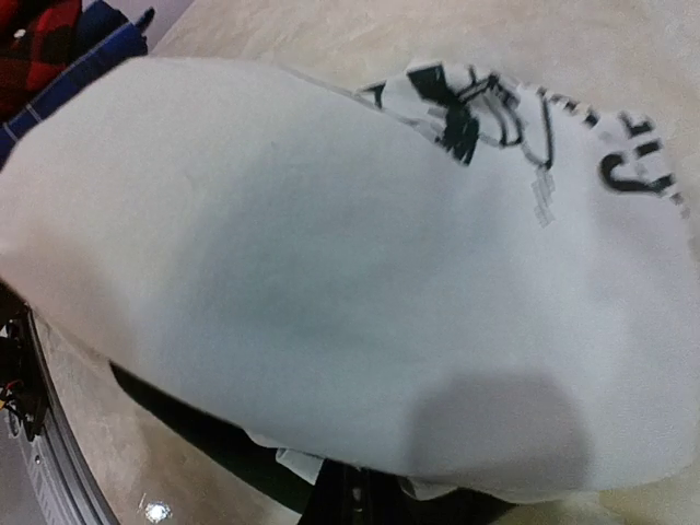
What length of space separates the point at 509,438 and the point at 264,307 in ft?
0.196

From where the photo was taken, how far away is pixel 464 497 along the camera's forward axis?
0.325 feet

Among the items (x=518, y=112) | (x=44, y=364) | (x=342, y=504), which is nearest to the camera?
(x=342, y=504)

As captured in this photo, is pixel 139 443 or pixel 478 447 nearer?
pixel 478 447

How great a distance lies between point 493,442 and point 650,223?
0.087 meters

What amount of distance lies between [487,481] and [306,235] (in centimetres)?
6.9

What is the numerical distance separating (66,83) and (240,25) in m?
0.200

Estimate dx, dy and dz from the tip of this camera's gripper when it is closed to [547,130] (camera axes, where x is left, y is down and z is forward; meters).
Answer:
(-0.071, -0.100, 0.025)

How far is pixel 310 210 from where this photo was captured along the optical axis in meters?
0.081

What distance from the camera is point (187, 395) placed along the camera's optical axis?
6.7cm

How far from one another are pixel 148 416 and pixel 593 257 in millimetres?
255

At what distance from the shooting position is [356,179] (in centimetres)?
8.7

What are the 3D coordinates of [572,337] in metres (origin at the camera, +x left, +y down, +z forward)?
(-0.058, 0.020, 0.085)

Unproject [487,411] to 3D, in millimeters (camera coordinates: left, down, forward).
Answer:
(-29, 33, 73)

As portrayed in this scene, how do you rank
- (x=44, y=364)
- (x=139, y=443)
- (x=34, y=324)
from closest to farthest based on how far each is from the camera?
(x=139, y=443) → (x=44, y=364) → (x=34, y=324)

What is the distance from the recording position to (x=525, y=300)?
0.090m

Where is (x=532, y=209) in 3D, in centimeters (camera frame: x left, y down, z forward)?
(-5.6, -1.6, 10.6)

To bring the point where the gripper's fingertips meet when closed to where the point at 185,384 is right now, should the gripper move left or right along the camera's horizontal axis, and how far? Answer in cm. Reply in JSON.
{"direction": "left", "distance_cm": 3.5}

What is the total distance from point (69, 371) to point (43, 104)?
0.767 feet

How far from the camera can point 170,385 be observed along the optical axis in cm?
6.7

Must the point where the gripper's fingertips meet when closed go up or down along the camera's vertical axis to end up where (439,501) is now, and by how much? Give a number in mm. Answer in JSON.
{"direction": "down", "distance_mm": 24}

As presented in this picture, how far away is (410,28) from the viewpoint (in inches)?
8.57

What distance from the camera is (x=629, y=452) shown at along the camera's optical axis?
0.070 metres

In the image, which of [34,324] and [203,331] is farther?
[34,324]

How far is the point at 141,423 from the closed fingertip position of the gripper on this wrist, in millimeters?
190

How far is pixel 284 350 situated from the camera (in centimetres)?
7.2

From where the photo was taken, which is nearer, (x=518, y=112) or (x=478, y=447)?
(x=478, y=447)
